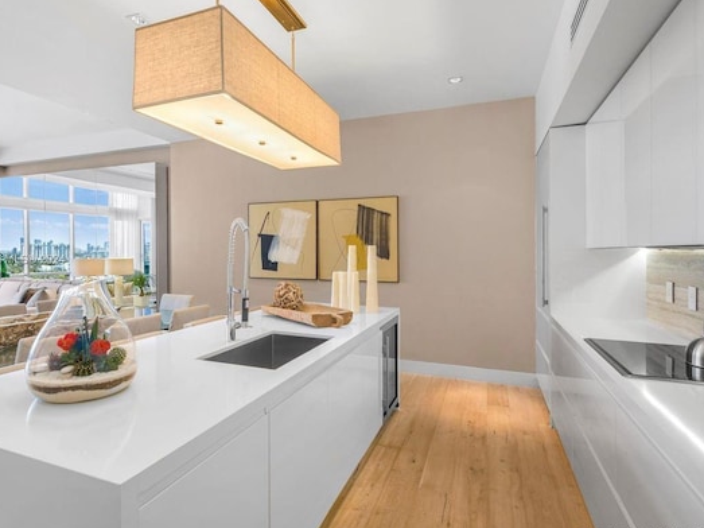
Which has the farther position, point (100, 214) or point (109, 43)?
point (100, 214)

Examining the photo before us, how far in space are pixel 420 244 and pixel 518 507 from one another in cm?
261

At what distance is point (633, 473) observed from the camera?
54.1 inches

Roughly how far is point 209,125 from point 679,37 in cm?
200

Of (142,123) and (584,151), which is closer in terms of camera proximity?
(584,151)

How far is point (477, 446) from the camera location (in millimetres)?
2774

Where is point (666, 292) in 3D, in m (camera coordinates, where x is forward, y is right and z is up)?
(2.48, 1.83, -0.17)

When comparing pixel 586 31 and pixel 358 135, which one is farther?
pixel 358 135

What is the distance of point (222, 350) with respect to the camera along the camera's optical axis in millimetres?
1755

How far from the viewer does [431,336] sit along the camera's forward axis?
428 centimetres

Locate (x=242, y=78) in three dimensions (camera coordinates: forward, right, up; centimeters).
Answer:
(164, -46, 78)

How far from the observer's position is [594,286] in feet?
9.59

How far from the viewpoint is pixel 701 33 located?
140cm

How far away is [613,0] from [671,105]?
0.46 meters

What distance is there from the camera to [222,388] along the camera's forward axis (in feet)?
4.05

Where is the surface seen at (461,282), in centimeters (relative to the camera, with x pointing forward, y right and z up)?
(418, 110, -18)

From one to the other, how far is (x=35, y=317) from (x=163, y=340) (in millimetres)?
1387

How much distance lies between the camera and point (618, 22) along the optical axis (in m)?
1.69

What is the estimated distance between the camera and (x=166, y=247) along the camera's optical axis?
18.0 feet

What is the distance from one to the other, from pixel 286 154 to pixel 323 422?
1666mm

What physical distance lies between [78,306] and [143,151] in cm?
533

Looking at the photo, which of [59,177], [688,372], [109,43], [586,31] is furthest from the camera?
[59,177]

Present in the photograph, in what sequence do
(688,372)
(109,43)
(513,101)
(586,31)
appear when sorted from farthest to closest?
(513,101) → (109,43) → (586,31) → (688,372)
